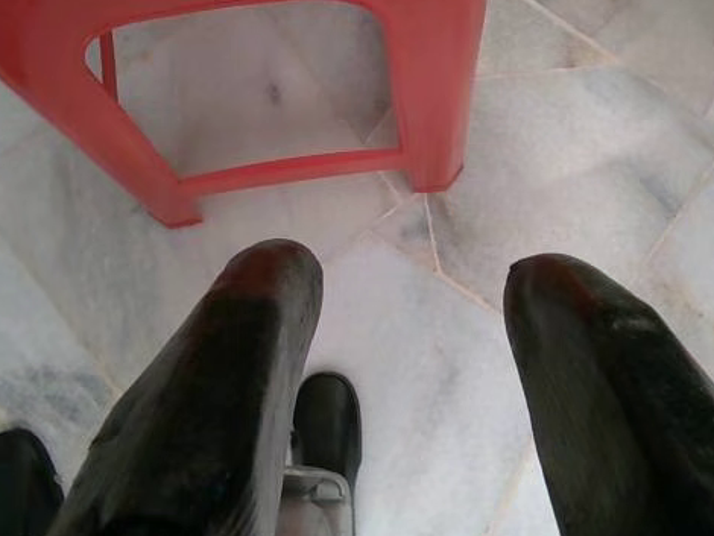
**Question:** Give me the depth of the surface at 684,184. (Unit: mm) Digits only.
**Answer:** 667

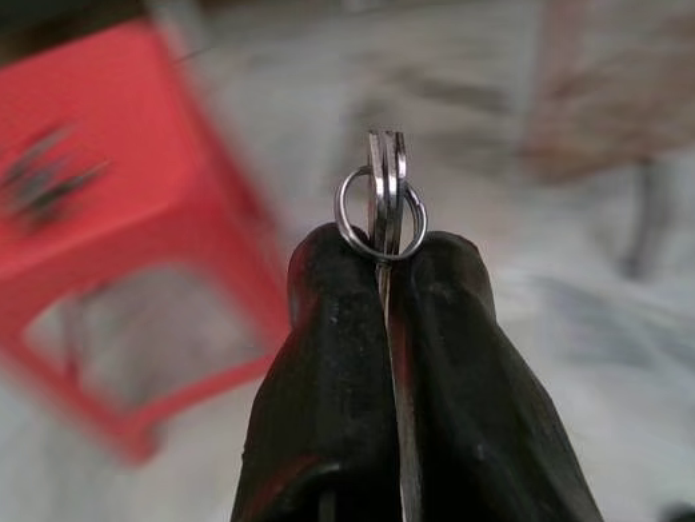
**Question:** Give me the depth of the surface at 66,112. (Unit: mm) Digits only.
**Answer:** 515

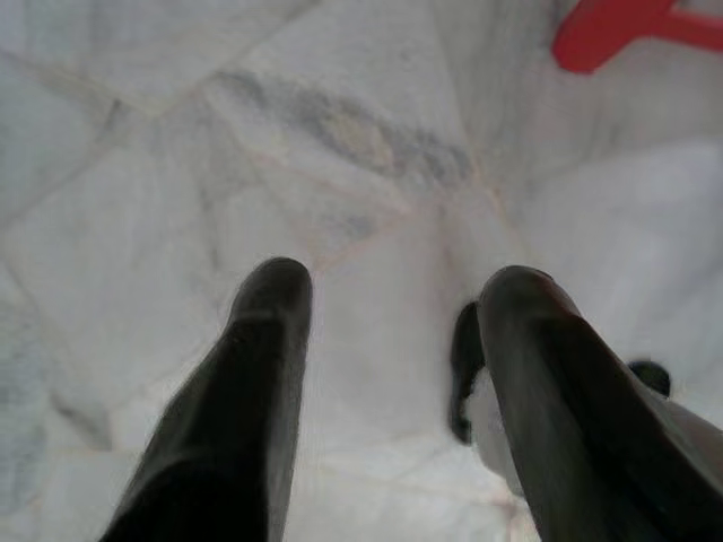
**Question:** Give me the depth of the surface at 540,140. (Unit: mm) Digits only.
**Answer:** 635

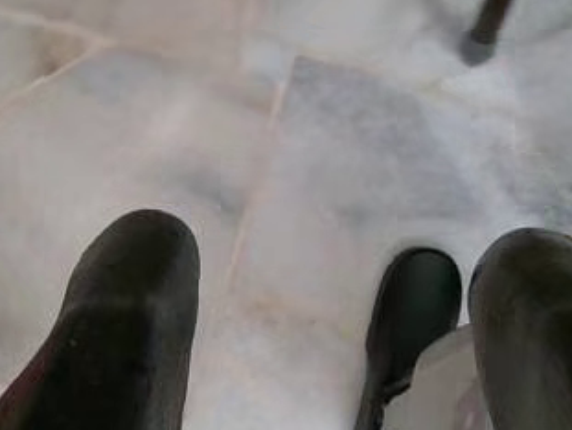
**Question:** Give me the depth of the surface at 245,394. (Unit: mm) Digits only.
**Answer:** 649

